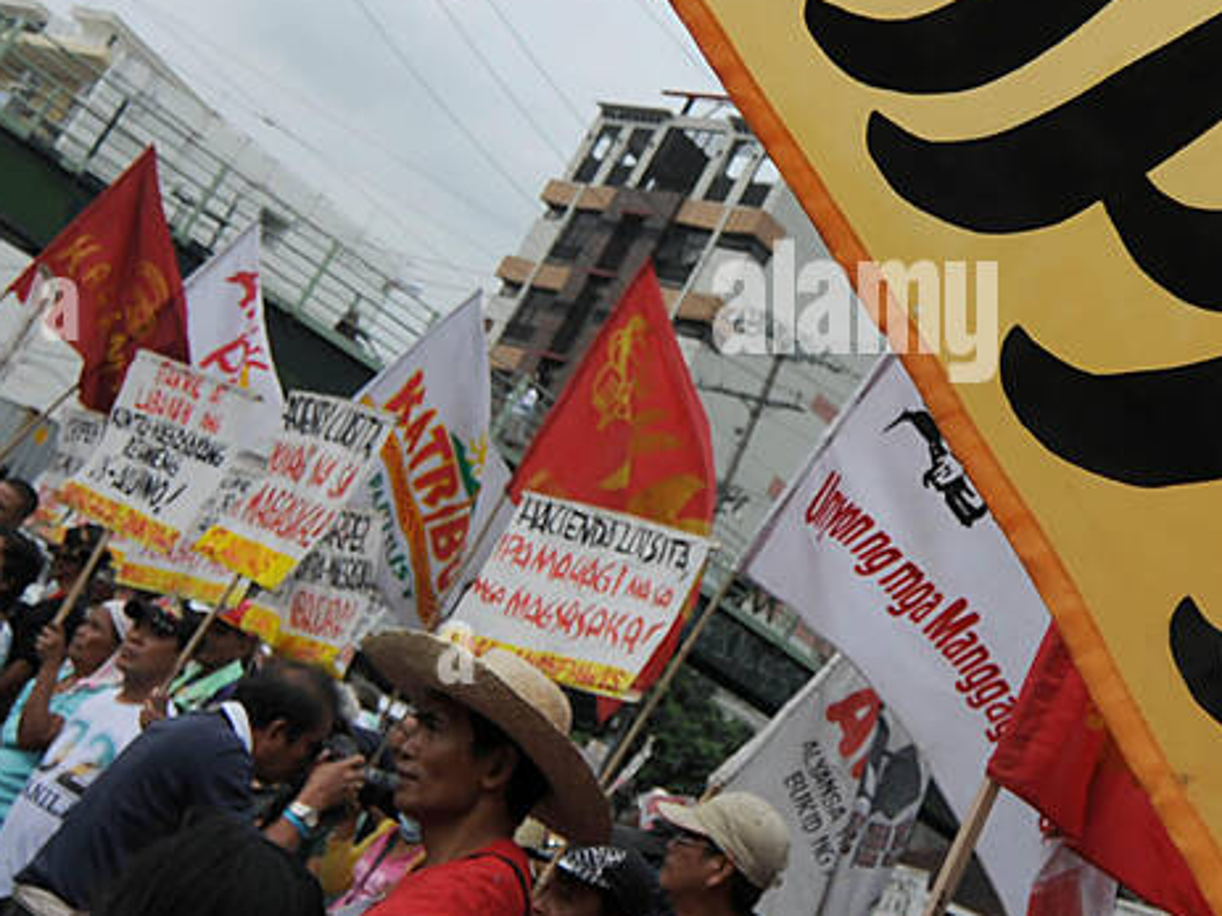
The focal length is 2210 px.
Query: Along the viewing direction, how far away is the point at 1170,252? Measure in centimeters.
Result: Roughly 140.2 cm from the viewpoint.
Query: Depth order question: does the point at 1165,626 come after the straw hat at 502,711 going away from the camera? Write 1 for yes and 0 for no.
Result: 0
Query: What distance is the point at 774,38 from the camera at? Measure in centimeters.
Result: 141.7 cm or so.
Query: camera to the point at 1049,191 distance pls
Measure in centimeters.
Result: 140.5 cm or so.
